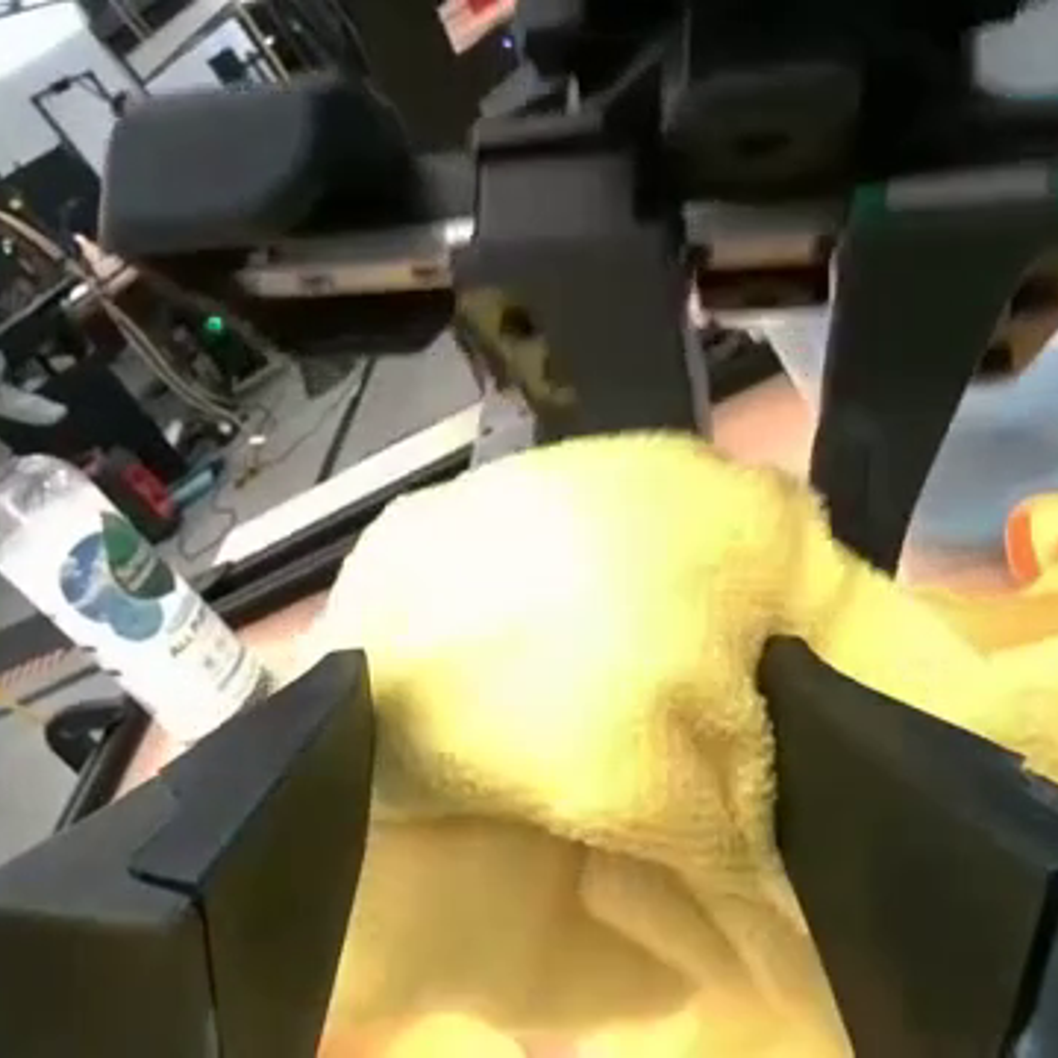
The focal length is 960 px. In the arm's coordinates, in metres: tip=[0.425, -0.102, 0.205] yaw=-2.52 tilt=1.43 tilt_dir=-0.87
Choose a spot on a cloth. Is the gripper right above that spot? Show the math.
Cloth: at (568, 592)
Where the gripper would land: (574, 704)
Error right in the image ≈ 0.006 m
Error up in the image ≈ 0.003 m
Image right, in the arm's axes = (cos(yaw), sin(yaw)) = (cos(-2.52), sin(-2.52)) = (-0.813, -0.582)
Image up, in the arm's axes = (-sin(yaw), cos(yaw)) = (0.582, -0.813)
Move = error right × image right + error up × image up = 0.006 × (-0.813, -0.582) + 0.003 × (0.582, -0.813) = (-0.003, -0.006) m
New position = tip + move = (0.425, -0.102) + (-0.003, -0.006) = (0.422, -0.108) m
Distance to move = √((-0.003)² + (-0.006)²) = 0.007 m
Lined up (within 0.02 m)? 0.007 < 0.02, so yes
